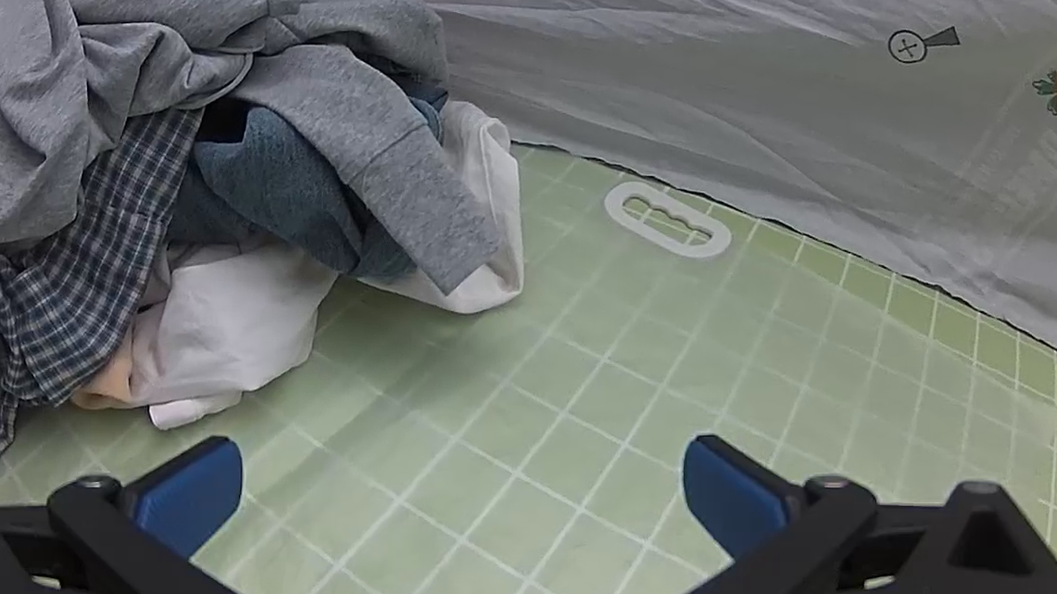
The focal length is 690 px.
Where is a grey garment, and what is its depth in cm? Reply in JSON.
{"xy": [348, 110], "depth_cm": 35.1}
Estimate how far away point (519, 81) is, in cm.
56.6
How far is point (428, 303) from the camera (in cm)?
42.8
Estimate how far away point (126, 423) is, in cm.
37.0
